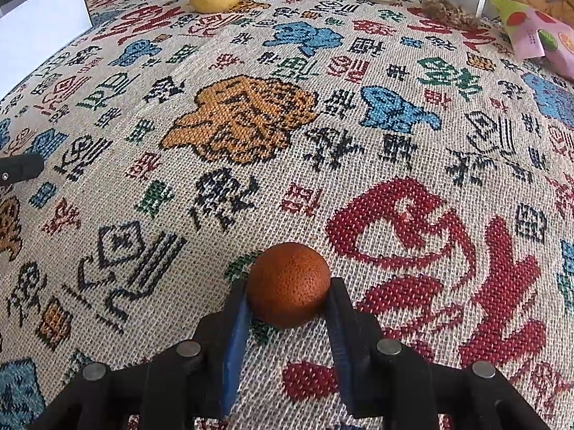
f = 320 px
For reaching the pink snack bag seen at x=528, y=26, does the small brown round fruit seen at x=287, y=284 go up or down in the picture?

up

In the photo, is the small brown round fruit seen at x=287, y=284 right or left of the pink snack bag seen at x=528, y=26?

left

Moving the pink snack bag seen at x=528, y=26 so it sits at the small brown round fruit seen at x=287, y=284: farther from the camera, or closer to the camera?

closer

